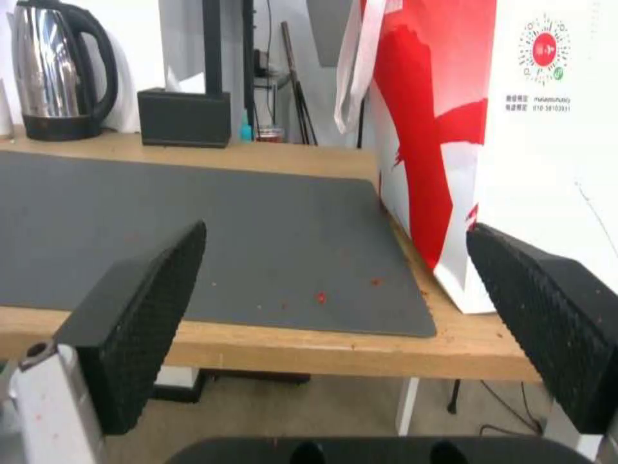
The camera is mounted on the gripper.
shallower of the spot at pixel (179, 383) and the spot at pixel (111, 339): The spot at pixel (111, 339)
true distance the spot at pixel (106, 354) to the spot at pixel (221, 158): 27.3 inches
the spot at pixel (499, 358) depth from viewpoint: 10.9 inches
camera-to-spot at pixel (310, 390) distance: 51.9 inches
